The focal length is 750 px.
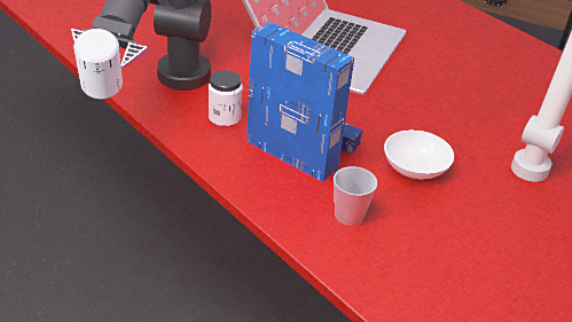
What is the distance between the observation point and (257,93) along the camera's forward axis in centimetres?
156.3

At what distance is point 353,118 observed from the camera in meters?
1.756

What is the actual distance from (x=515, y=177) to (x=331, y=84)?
0.487m

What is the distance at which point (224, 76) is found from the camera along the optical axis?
5.449 feet

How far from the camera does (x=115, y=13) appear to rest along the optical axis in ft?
4.394

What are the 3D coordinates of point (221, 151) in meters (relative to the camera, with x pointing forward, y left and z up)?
(1.627, 0.139, 0.020)

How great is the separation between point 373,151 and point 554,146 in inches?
14.66

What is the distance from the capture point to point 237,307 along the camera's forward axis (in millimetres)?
2079

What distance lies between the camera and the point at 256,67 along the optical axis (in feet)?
5.012

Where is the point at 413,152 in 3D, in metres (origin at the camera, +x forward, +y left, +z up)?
(1.660, -0.278, 0.017)

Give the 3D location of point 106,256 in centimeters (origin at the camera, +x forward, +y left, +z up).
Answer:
(219.2, 52.8, -27.9)

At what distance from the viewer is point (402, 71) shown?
1930mm

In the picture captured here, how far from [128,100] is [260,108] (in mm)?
359

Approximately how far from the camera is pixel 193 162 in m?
1.593

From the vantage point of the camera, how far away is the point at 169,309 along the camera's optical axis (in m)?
2.055

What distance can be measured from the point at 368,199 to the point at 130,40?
52.9 centimetres

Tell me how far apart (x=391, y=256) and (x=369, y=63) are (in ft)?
2.173
